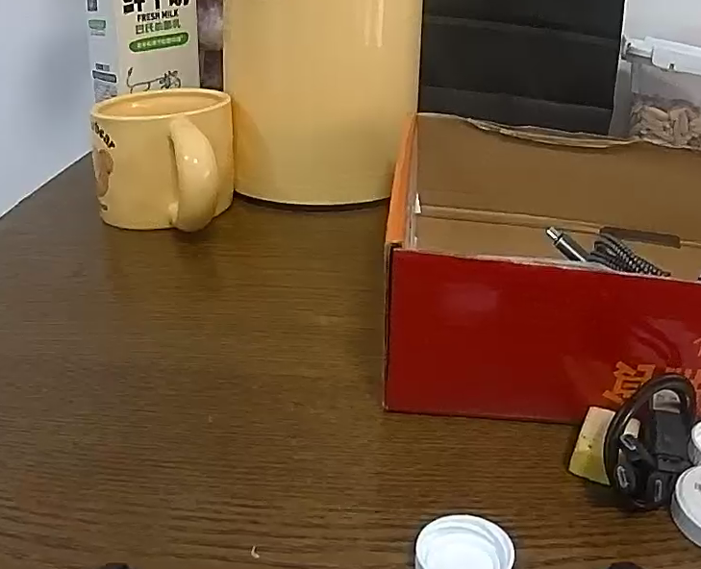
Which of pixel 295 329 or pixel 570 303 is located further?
pixel 295 329

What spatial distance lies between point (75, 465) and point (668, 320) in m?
0.23

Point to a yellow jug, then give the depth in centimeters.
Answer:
[322, 1], 43.7 centimeters

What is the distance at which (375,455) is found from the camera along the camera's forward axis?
26.1 centimetres

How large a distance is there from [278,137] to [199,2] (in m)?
0.18

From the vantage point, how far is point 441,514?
0.23 m

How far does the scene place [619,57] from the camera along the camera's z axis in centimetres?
57.2

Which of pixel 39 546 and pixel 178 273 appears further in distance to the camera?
pixel 178 273

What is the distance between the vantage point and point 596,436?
0.25m

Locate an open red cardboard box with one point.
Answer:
(663, 347)

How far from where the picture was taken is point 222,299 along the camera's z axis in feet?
1.22

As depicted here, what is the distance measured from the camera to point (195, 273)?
40.1cm

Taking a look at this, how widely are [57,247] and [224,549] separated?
292 mm

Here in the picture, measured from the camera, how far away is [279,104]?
468 mm

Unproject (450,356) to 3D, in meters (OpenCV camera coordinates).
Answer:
(0.037, 0.027, 0.267)

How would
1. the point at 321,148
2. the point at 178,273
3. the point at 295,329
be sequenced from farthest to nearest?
the point at 321,148 > the point at 178,273 > the point at 295,329

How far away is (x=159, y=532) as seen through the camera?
8.72 inches

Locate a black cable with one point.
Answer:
(648, 438)

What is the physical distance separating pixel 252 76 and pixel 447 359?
0.28 m

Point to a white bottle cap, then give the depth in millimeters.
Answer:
(465, 557), 205 millimeters

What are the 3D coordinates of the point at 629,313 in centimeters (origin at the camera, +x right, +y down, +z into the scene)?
(10.1, 0.9, 24.8)
